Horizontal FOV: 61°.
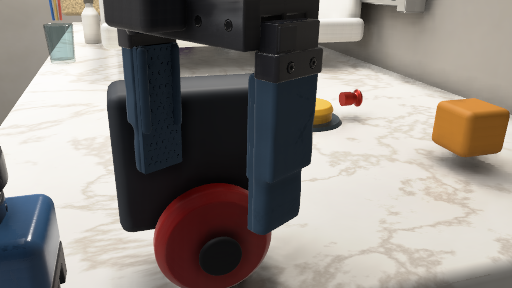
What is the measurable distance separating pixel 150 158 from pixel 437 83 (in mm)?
771

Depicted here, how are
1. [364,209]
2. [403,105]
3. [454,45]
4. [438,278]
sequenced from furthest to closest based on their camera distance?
[454,45] > [403,105] > [364,209] > [438,278]

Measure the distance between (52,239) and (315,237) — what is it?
0.774 feet

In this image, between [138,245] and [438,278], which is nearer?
[438,278]

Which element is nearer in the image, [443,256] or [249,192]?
[249,192]

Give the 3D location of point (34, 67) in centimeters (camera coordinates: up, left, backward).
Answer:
(44.7, 129.3, -256.4)

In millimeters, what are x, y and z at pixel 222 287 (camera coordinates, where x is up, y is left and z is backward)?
(-98, 23, -301)

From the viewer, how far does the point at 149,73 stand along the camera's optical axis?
0.243 meters

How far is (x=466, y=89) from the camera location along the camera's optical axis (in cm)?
81.4

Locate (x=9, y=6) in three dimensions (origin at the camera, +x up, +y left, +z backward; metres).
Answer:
(0.757, 1.357, -2.419)

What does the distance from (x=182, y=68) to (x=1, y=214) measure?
2.872 feet

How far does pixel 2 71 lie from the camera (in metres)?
2.522

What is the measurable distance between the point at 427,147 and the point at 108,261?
0.427 meters

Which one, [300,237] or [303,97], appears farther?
[300,237]

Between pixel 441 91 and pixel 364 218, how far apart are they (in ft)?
1.804

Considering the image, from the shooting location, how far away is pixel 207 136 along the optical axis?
0.292 meters

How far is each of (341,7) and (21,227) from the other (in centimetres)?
101.3

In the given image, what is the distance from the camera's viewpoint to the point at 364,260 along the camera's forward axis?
0.352 metres

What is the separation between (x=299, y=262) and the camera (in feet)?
1.142

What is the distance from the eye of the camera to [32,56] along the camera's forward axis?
2.540 metres

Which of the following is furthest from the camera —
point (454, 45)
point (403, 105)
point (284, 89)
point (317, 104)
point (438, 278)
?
point (454, 45)

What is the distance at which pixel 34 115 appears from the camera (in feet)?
2.250

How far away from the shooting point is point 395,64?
1015 millimetres
